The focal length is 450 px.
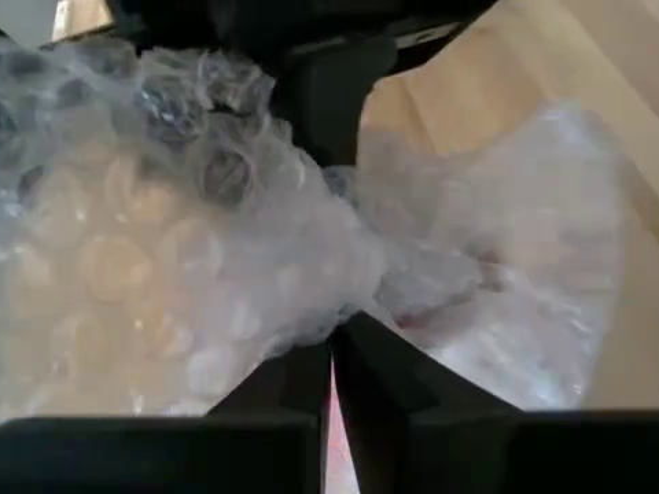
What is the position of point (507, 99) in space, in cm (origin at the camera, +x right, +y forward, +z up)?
(12.4, 32.1, 10.3)

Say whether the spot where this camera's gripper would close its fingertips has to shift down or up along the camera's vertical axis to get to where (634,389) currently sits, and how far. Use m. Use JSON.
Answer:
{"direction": "down", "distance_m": 0.048}

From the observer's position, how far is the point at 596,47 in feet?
1.088

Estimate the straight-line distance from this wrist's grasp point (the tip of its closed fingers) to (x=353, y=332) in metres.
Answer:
0.024

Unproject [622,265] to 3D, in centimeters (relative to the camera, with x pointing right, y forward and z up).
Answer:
(15.7, 25.1, -1.0)

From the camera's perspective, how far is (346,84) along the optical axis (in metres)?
0.129

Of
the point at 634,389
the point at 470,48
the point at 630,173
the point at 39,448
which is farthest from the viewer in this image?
the point at 470,48

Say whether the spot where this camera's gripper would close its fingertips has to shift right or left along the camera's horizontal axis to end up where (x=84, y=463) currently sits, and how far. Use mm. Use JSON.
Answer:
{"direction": "left", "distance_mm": 21}

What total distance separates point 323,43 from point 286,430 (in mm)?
114

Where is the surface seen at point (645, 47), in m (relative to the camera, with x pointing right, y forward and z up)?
(0.218, 0.324, 0.138)

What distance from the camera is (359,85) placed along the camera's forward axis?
0.131 m

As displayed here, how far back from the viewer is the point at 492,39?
35.3 centimetres

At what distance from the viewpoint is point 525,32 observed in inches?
13.82

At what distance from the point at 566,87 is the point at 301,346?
1.047 ft

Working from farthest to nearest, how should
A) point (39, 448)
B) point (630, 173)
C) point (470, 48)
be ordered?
point (470, 48) > point (630, 173) > point (39, 448)

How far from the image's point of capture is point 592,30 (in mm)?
340

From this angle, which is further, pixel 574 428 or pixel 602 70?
pixel 602 70

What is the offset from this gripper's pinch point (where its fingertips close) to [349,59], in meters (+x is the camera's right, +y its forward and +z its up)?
(0.004, 0.017, 0.072)

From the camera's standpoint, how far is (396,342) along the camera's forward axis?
81 mm

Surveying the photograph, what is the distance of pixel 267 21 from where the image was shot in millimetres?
117

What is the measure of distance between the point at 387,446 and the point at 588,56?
35.5 centimetres

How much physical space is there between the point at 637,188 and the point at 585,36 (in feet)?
0.452

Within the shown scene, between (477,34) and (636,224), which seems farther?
(477,34)

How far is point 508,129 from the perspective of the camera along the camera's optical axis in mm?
308

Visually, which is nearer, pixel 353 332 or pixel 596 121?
pixel 353 332

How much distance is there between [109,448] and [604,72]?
0.377 m
